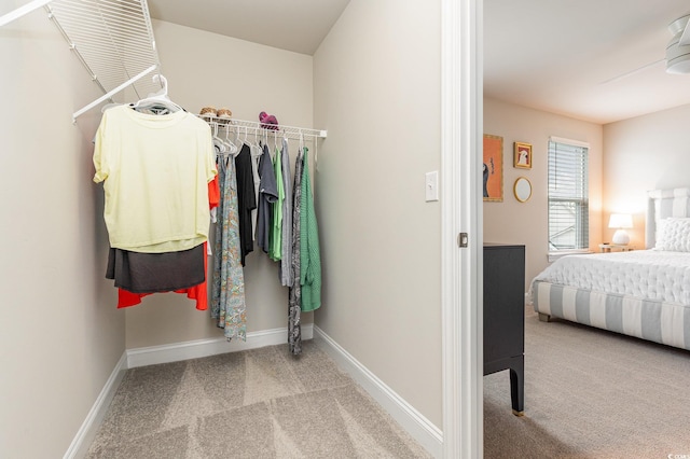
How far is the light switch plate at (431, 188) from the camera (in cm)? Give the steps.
Opposite edges: (431, 171), (432, 201)
Real size ≈ 12.9 cm
Size in pixels = √((432 − 431)² + (201 − 171)²) = 30 px
Focal length ≈ 330 px
Depth = focal length × real size ÷ size in pixels = 330 × 12.9 ÷ 30 = 141.9 cm
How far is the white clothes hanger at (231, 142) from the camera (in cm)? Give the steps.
Opposite edges: (226, 125), (236, 155)
Real size ≈ 21.9 cm
Size in pixels = √((236 − 226)² + (155 − 125)²) = 32 px
Depth = focal length × real size ÷ size in pixels = 330 × 21.9 ÷ 32 = 225.8 cm
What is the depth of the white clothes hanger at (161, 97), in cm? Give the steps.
Opposite edges: (132, 108), (184, 108)
Real size ≈ 25.9 cm
Size in pixels = 184 − 132 = 52 px
Depth = focal length × real size ÷ size in pixels = 330 × 25.9 ÷ 52 = 164.4 cm
